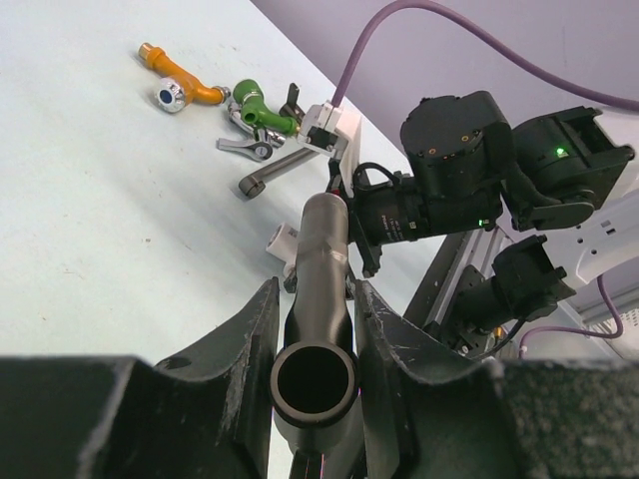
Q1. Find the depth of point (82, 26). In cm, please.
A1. Roughly 45.9 centimetres

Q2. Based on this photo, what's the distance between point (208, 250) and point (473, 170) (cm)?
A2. Roughly 25.3 centimetres

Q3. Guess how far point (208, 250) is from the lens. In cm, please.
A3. Roughly 38.4 centimetres

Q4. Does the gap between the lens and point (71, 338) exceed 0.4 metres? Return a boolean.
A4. False

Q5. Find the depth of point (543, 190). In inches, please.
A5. Roughly 11.4 inches

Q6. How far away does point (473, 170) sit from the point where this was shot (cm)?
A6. Roughly 27.0 centimetres

